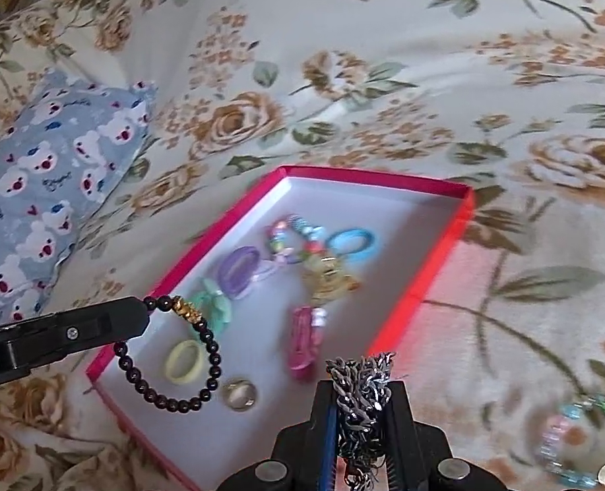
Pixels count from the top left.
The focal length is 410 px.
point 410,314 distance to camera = 25.3 cm
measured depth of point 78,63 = 79.6 cm
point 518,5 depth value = 41.9 cm
